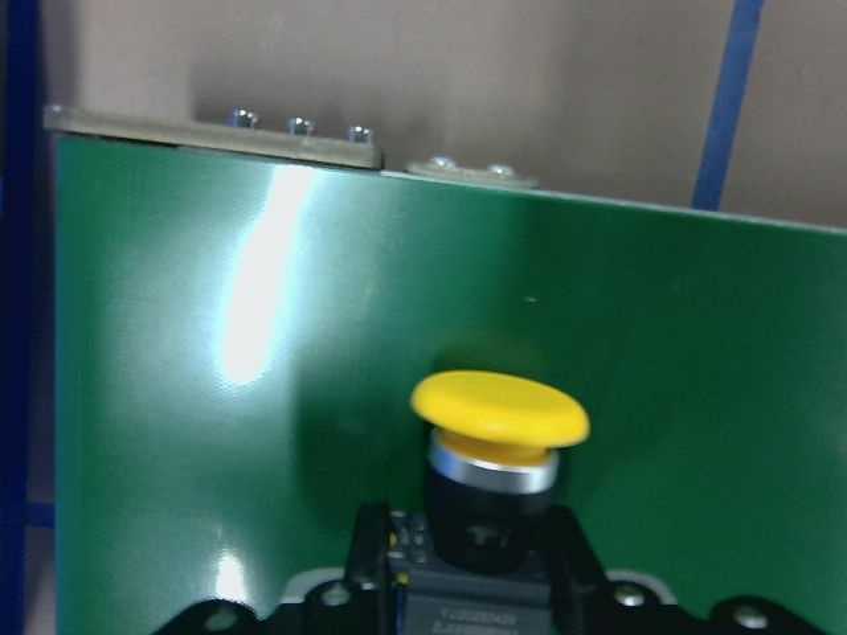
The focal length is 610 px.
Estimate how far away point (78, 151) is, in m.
0.145
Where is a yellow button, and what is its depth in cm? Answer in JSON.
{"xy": [478, 404], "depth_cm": 13.6}
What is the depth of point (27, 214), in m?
0.215
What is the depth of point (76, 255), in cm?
15.1
